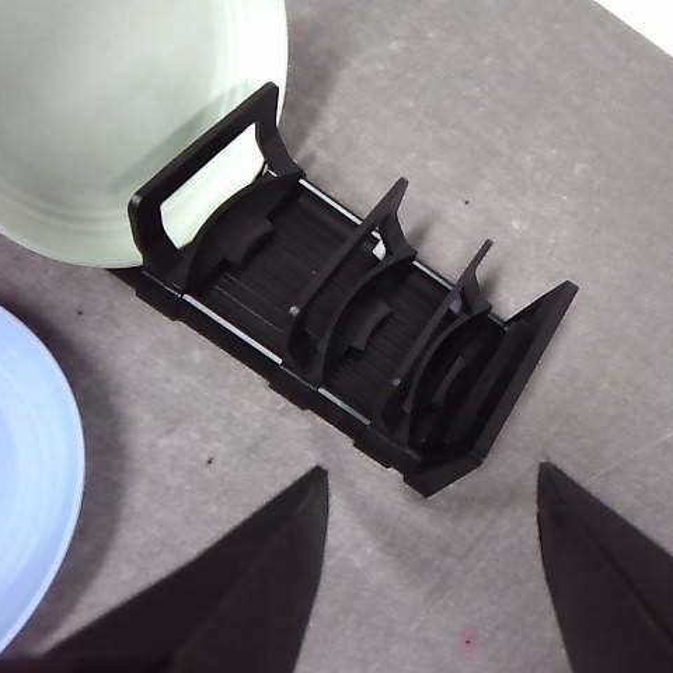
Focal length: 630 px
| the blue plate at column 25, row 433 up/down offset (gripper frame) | Down: 7.1 centimeters |
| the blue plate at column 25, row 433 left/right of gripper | Left |
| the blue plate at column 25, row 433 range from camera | 28.3 centimeters |
